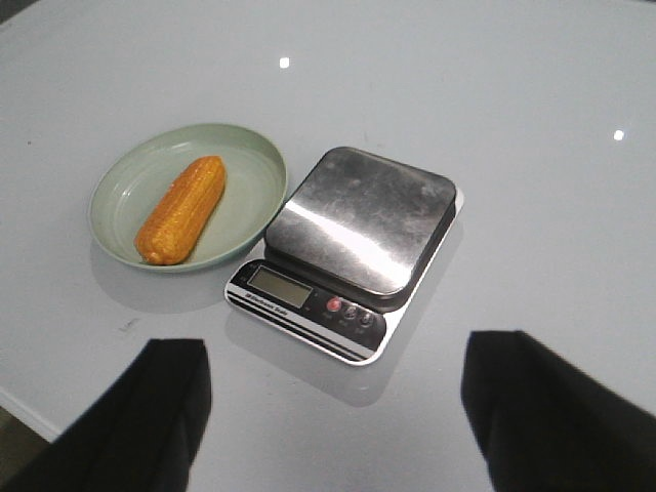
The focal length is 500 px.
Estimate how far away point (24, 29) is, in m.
0.803
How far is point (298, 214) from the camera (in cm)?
45.0
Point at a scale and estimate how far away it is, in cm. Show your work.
Position in the image: (333, 272)
Edge pixels: (281, 210), (418, 284)
Span in the image = √((418 - 281)² + (284 - 210)²) = 156 px
Actual span ≈ 13.9 cm
Depth = focal length · actual span / span in the image = 500 · 13.9 / 156 = 44.6 cm
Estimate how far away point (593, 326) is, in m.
0.401
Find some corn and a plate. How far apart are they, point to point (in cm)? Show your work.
Corn: at (167, 236), depth ≈ 44.3 cm
Plate: at (128, 192), depth ≈ 53.3 cm
Gap across the image ≈ 8.2 cm
Depth gap = 53.3 - 44.3 = 9.0 cm
Total distance = √(gap across the image² + depth gap²) = √(8.2² + 9.0²) = 12.2 cm
